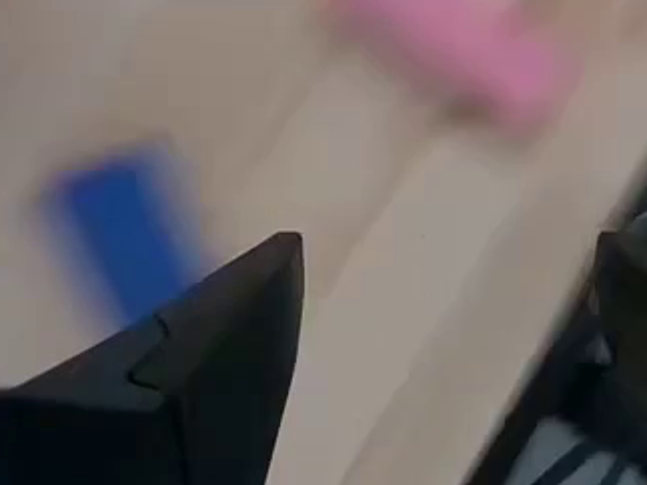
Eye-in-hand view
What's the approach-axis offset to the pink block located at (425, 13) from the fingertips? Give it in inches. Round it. ~4 in.
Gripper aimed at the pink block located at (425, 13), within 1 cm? No.
